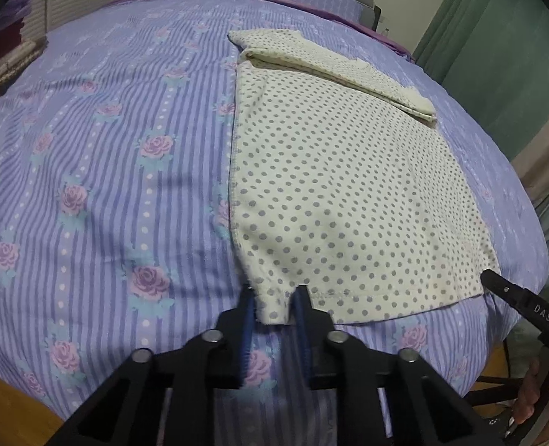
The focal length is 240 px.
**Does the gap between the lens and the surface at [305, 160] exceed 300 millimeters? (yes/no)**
no

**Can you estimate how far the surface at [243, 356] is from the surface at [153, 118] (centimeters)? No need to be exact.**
16 centimeters

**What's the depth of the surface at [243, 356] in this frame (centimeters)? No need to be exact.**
7 centimeters

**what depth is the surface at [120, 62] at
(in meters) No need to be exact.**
0.16 meters

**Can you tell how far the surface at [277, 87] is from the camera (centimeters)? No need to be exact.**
18 centimeters

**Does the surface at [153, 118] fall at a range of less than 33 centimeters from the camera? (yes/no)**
yes

